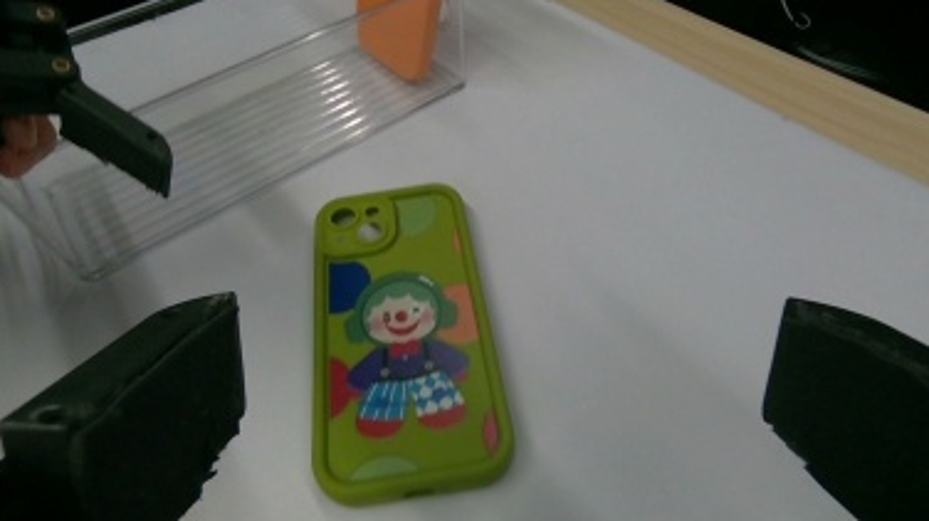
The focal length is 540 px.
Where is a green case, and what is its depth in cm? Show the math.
Pixel: (411, 420)
Edge pixels: (314, 357), (490, 329)
Span in pixels = √((490 - 314)² + (357 - 329)²) = 178 px
Physical span ≈ 7.4 cm
Distance from the camera = focal length · physical span / span in pixels = 540 · 7.4 / 178 = 22.4 cm
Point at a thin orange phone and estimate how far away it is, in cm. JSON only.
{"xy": [389, 40], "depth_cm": 35.4}
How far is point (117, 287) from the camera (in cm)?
27.0
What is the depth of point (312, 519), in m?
0.196
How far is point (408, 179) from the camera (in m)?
0.303
